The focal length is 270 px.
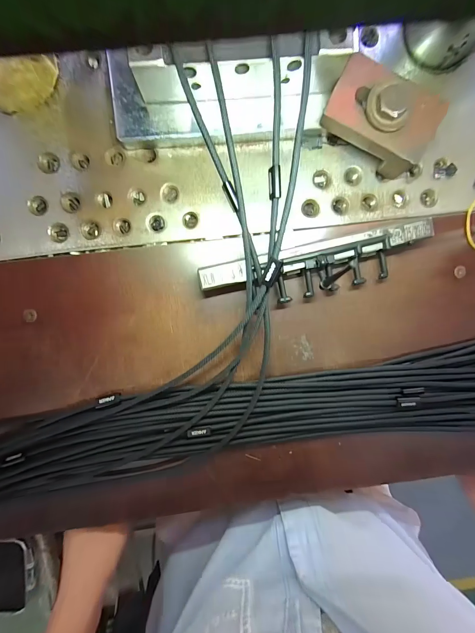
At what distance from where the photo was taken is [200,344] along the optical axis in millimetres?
223

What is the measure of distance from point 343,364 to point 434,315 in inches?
3.48

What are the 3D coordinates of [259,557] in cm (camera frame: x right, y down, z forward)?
(1.9, 21.4, 24.3)

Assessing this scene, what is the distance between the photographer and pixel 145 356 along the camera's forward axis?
0.733ft

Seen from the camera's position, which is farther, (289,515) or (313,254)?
(289,515)

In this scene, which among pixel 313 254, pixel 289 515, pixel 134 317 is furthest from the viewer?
pixel 289 515

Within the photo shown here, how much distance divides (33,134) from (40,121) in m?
0.011

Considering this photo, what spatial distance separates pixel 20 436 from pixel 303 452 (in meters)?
0.231

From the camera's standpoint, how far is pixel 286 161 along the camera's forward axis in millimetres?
211

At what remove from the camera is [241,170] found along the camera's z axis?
0.209 m

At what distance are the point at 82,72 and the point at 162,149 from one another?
79 mm

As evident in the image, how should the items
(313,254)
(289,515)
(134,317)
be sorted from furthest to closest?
(289,515) → (134,317) → (313,254)

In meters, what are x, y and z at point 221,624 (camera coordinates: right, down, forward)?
(-0.011, 0.215, 0.191)

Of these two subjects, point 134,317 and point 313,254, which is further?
point 134,317

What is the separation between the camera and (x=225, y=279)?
0.656 feet

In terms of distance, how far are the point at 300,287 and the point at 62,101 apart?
0.737 feet

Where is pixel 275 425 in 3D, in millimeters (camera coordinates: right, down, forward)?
(32, 91, 230)

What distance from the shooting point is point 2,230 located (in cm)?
20.7

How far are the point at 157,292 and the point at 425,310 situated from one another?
22.4cm

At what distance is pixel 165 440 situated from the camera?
216 millimetres

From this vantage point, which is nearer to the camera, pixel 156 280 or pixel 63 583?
pixel 156 280

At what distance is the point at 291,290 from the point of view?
222 mm

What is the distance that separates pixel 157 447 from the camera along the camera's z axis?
8.54 inches
